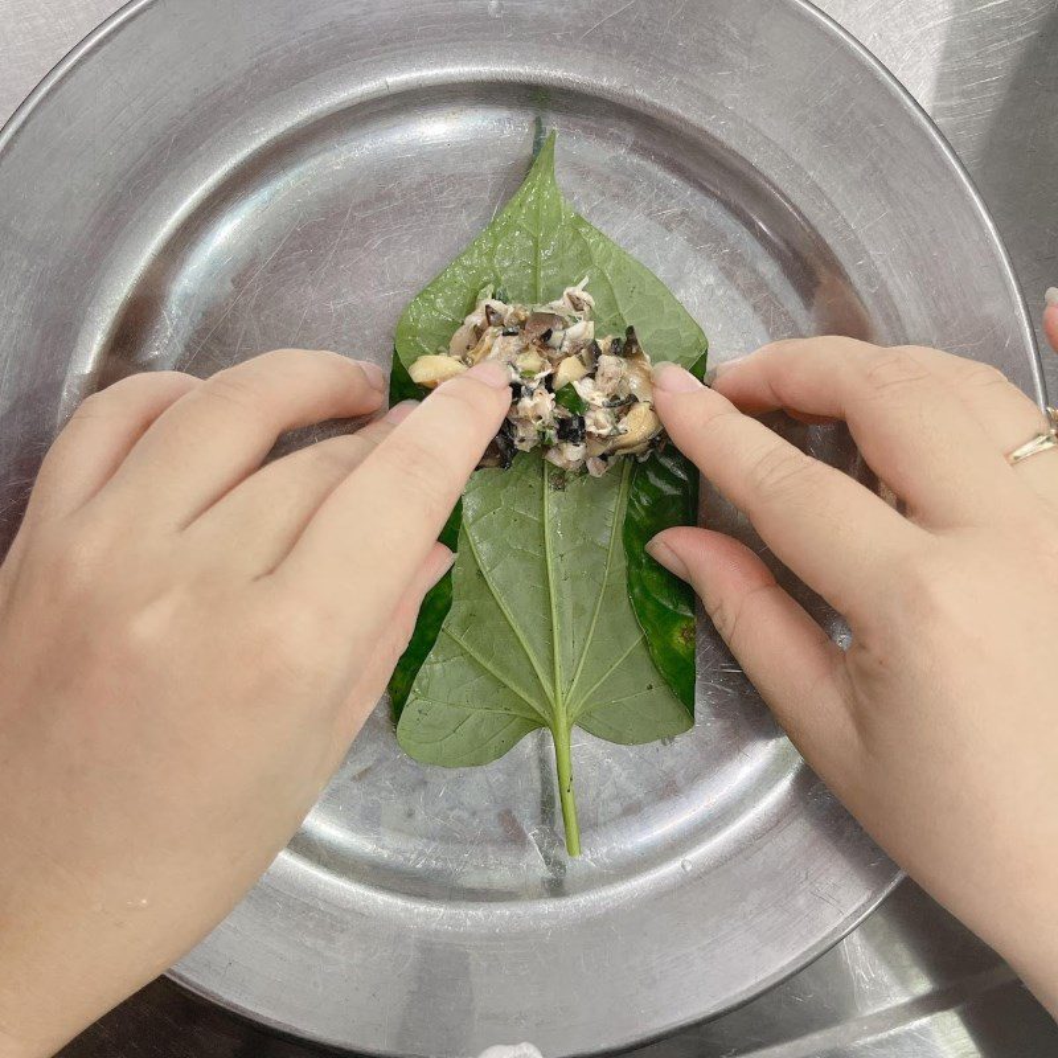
distance from camera to the betel leaf seen at 550,532 ... 27.6 cm
depth of the leaf stem seen at 566,786 ... 27.8 cm
depth to the spot at 534,417 ... 26.0 cm
depth of the spot at 196,552 ... 23.0 cm
